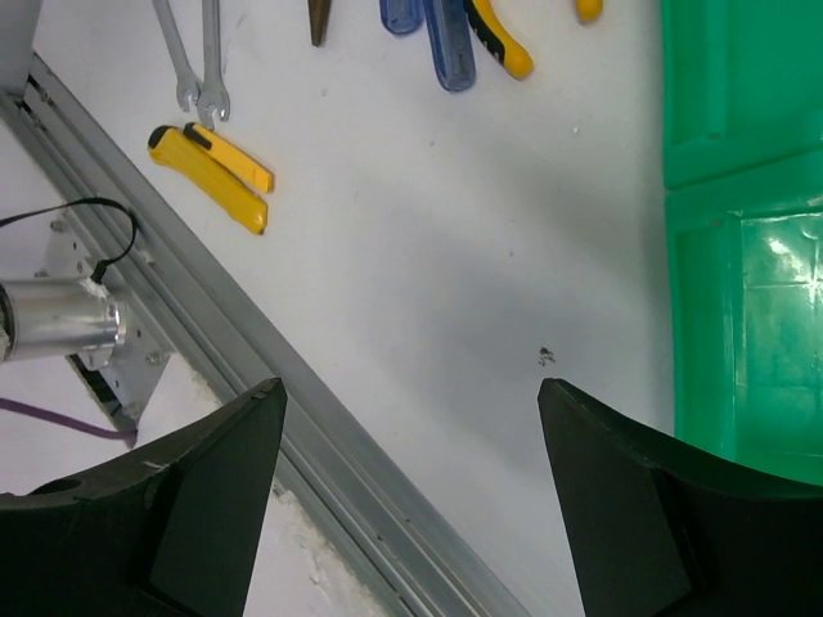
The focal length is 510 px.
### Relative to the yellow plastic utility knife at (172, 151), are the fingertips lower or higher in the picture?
Lower

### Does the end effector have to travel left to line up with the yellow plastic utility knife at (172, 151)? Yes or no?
Yes

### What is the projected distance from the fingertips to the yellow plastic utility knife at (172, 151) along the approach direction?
25.6 centimetres

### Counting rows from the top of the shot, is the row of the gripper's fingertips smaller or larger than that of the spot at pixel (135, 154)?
Larger

